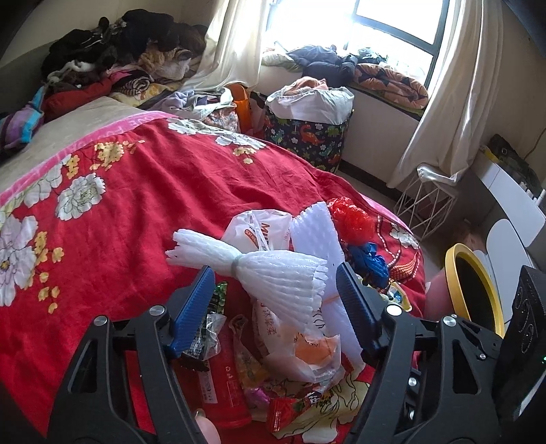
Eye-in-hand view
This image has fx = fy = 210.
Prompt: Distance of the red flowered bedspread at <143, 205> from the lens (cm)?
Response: Around 23.8 centimeters.

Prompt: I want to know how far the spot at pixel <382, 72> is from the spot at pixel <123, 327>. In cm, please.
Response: Around 161.4 centimeters, point to point.

